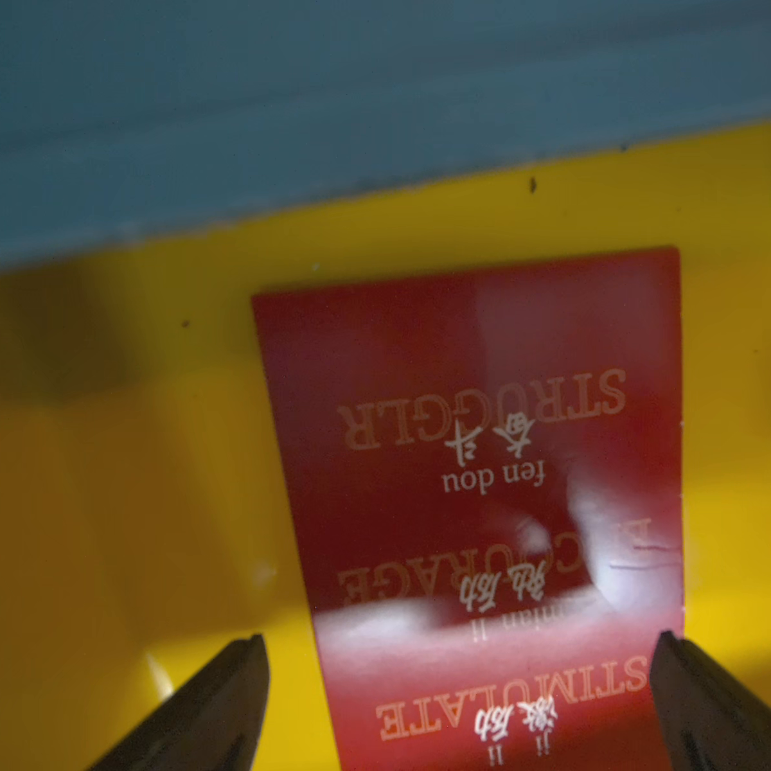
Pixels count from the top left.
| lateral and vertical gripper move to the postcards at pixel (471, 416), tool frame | right by 1 centimeter, up by 4 centimeters |
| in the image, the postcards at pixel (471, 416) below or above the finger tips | above |
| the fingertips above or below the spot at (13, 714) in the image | above |
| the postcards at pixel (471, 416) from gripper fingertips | 5 centimeters |
